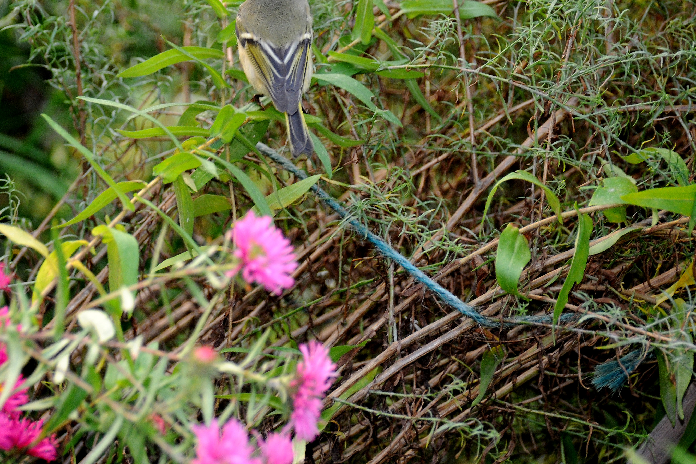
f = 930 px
which one closer to camera, the pink aster flower at 311,389 or the green leaf at 576,265?
Answer: The nearer to the camera, of the pink aster flower at 311,389 and the green leaf at 576,265, is the pink aster flower.
Depth difference? the surface at 278,1 vs. the surface at 550,344.
Answer: Depth-wise, the surface at 278,1 exceeds the surface at 550,344 by 4.9 inches.
How far off is the blue twine at 404,261 from whoever took this picture?
Answer: The blue twine at 404,261 lies at roughly 17.3 inches from the camera.
